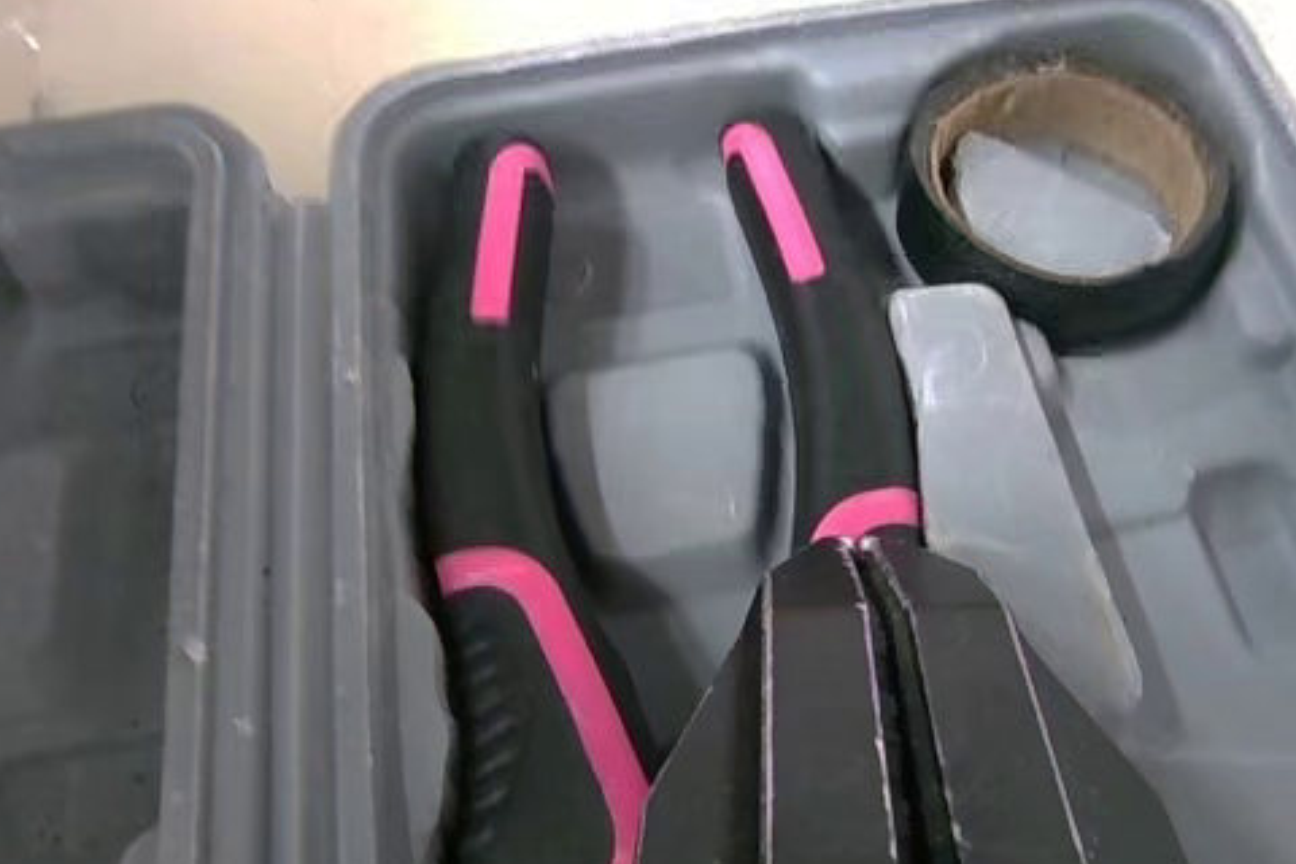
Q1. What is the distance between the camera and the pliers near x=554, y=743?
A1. Close to 9.0 centimetres.

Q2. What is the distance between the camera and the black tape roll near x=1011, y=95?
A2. Close to 13.3 centimetres.

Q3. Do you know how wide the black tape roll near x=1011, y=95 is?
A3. Close to 3.9 centimetres.

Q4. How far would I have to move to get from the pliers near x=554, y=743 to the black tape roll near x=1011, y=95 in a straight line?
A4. 9.7 centimetres or so.

